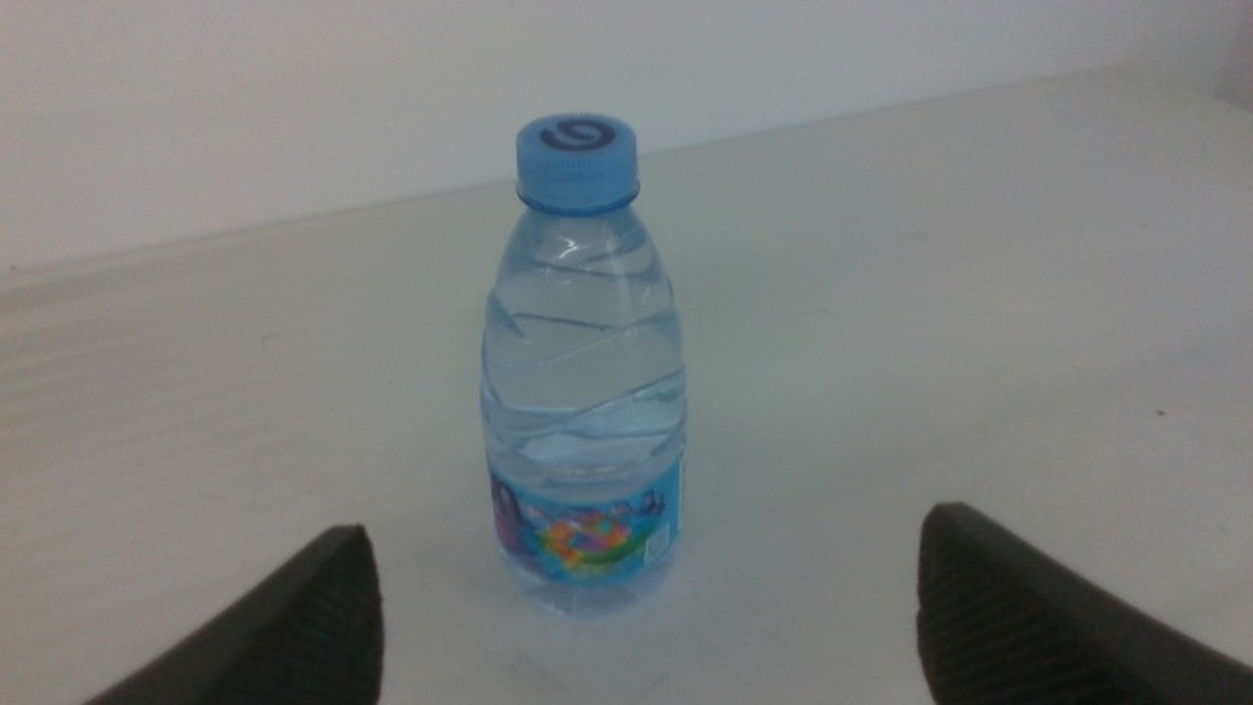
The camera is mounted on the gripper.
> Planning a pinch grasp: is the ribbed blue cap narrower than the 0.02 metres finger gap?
No
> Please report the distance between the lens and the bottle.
Around 0.248 metres
